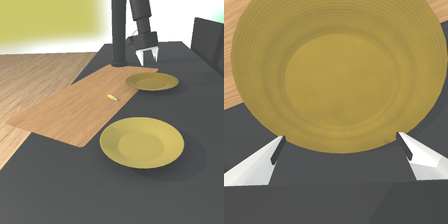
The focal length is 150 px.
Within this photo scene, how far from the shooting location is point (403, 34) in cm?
12.0

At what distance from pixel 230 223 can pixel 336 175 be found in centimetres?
30.0

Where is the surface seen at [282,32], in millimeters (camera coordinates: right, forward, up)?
(-43, 123, 63)

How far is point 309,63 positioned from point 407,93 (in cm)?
10.5

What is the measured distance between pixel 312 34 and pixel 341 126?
0.12 metres

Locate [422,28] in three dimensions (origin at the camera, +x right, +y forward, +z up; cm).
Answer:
(6.5, 11.3, 6.3)

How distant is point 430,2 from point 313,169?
289 millimetres

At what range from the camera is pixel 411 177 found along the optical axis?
0.31 meters

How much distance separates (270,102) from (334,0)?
0.12m

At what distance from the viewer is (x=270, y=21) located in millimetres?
115

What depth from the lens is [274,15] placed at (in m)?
0.11

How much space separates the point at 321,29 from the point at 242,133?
0.19 m

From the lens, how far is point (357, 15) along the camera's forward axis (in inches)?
4.47

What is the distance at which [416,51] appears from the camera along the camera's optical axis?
0.418ft

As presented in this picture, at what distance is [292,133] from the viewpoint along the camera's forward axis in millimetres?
202

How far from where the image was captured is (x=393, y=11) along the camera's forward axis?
4.26 inches

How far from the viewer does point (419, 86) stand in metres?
0.15

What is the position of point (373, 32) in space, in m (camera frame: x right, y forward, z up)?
(0.031, 0.124, 0.065)
